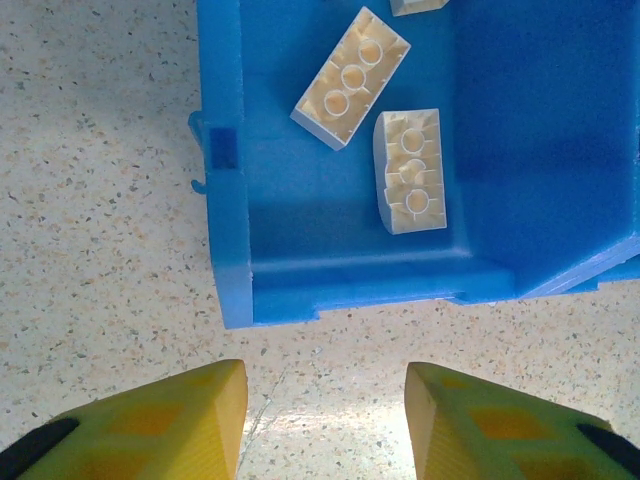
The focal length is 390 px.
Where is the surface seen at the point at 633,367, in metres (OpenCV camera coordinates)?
(0.231, 0.094, 0.283)

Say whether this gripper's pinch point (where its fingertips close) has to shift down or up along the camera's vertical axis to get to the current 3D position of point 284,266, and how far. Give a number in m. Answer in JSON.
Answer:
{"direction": "up", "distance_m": 0.019}

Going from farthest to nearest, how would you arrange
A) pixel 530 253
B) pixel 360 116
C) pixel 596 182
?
pixel 360 116 > pixel 530 253 > pixel 596 182

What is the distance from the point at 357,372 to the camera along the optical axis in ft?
0.774

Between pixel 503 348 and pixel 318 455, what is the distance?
138 mm

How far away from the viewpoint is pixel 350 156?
0.724ft

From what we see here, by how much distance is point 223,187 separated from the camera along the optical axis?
0.338 ft

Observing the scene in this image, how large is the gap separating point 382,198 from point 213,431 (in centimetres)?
16.5

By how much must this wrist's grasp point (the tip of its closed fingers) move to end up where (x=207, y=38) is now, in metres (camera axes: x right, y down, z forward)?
(-0.030, -0.086, 0.006)

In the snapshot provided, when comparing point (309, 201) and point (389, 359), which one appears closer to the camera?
point (309, 201)

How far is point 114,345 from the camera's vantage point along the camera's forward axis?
0.204m

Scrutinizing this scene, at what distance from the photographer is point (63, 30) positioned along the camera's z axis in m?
0.188

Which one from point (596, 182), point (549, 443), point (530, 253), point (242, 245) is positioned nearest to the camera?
point (549, 443)

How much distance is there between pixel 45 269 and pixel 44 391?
6.3 centimetres

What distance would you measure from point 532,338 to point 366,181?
6.27 inches

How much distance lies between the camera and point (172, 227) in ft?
0.678

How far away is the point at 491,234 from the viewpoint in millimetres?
205

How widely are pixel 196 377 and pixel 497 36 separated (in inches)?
8.24

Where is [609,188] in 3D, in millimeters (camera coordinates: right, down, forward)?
(104, -18, 139)

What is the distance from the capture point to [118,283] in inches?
7.98

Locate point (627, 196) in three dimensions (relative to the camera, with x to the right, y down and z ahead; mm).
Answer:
(106, -15, 133)

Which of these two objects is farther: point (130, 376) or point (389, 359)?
point (389, 359)

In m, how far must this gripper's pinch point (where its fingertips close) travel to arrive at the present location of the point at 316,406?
0.154

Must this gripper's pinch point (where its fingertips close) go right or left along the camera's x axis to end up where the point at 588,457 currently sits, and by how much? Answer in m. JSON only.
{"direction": "right", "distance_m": 0.037}

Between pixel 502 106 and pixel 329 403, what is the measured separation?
19.0 cm

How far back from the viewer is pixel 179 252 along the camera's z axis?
0.683ft

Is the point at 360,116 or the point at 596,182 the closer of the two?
the point at 596,182
